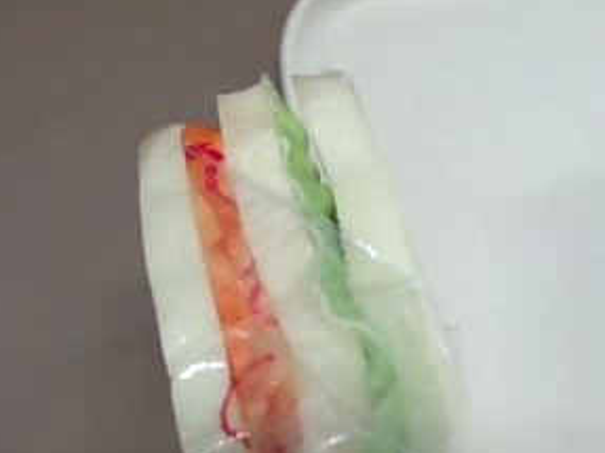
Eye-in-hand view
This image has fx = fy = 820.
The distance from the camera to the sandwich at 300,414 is 0.128 m.
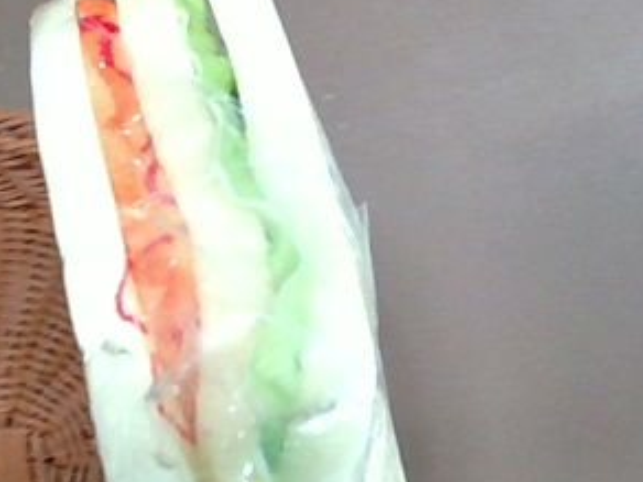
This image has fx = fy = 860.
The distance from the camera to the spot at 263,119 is 0.152 m.
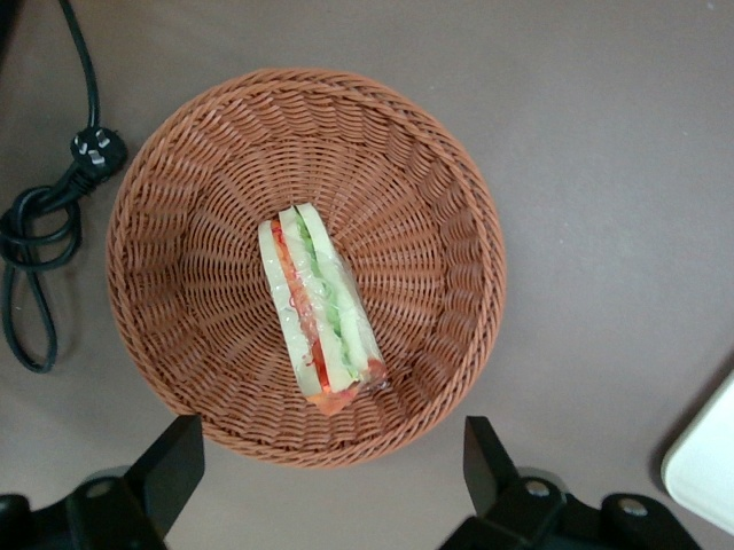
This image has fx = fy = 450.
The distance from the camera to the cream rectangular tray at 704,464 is 0.376 m.
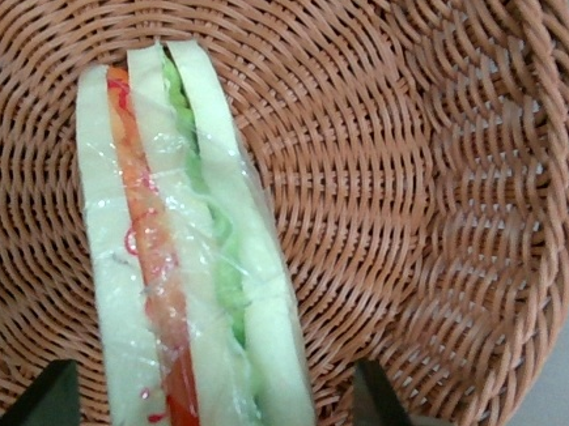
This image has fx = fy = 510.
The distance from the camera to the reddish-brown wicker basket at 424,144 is 0.209 m.
